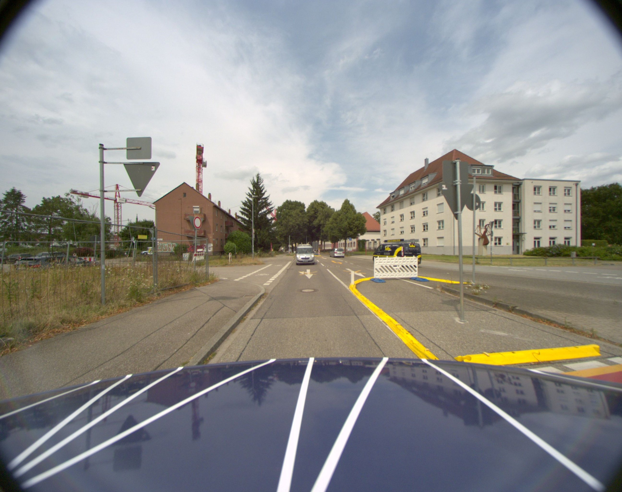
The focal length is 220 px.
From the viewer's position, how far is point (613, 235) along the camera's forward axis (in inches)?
2021

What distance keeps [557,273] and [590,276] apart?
1.34 metres

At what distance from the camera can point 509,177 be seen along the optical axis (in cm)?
3391

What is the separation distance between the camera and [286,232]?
62.9 m

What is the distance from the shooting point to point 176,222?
37.8m

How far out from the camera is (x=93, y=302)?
15.6 feet

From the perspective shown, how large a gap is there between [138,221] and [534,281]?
264ft

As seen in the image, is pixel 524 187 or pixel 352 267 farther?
pixel 524 187

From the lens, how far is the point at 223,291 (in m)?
8.43

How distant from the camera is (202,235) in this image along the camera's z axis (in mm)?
37347

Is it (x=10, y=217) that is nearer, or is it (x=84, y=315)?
(x=84, y=315)

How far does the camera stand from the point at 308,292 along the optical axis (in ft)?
27.0

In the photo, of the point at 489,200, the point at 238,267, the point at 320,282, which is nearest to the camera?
the point at 320,282

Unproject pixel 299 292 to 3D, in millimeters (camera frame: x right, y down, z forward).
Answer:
(-471, 1664, 8349)

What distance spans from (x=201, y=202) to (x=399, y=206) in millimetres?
39357

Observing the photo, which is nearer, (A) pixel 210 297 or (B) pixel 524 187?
(A) pixel 210 297

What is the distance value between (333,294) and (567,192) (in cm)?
5094

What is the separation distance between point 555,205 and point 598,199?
1519 inches

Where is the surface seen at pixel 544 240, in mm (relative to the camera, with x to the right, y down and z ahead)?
(37268, -1236, 35118)

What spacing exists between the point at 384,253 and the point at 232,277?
41.9ft

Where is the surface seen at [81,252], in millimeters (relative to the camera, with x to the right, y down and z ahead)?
(-33723, 643, 31985)

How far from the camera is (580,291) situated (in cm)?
805

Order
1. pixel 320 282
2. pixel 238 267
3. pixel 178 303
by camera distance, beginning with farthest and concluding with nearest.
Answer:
1. pixel 238 267
2. pixel 320 282
3. pixel 178 303
